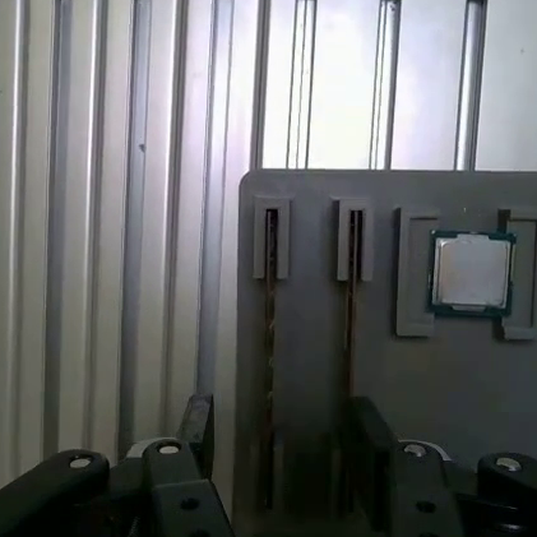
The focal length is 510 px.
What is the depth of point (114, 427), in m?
0.256
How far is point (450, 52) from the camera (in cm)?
23.3
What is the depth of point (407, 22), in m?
0.234
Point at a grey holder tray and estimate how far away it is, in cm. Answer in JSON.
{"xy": [473, 415], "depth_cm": 23.5}
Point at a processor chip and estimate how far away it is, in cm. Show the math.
Location: (471, 271)
Edges: (432, 270), (512, 274)
Span in the image = sqrt((512 - 432)^2 + (274 - 270)^2) = 80 px
Real span: about 3.5 cm
Distance = focal length * real span / span in the image = 510 * 3.5 / 80 = 22.3 cm
